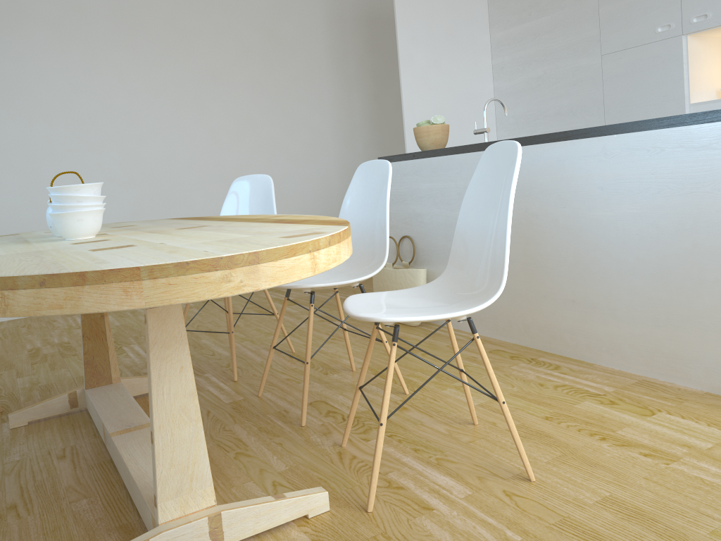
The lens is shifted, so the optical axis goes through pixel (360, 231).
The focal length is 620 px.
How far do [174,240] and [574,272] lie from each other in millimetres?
1751

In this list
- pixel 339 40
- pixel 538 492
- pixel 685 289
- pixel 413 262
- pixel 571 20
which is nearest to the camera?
pixel 538 492

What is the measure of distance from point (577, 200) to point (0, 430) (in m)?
2.41

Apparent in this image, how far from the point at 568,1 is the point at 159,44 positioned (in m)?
3.29

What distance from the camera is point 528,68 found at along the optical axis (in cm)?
500

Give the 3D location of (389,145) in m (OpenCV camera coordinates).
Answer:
(0.29, -0.89, 6.44)

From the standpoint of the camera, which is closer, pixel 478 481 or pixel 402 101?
pixel 478 481

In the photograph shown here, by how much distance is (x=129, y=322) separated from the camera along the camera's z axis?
4239 millimetres

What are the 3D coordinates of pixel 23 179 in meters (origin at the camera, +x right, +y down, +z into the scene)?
(-2.57, -0.40, 4.75)

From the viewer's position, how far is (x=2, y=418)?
2507 millimetres

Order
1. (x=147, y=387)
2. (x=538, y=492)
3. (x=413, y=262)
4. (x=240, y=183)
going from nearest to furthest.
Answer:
(x=538, y=492) → (x=147, y=387) → (x=240, y=183) → (x=413, y=262)

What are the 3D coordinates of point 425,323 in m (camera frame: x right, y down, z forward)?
(0.36, 0.51, 3.46)

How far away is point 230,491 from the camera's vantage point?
1728 millimetres

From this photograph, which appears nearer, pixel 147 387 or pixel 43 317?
pixel 147 387

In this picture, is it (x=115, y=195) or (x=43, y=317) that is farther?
(x=115, y=195)

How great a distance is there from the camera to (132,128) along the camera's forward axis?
16.9 ft

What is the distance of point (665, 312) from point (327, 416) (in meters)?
1.27

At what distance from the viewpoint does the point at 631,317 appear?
2.36 meters

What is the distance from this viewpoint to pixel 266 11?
572 centimetres

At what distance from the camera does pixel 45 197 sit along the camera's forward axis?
483 cm

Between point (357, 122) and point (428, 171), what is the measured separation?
3.03m

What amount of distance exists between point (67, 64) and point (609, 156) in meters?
4.23

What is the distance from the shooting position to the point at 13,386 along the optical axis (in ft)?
9.66
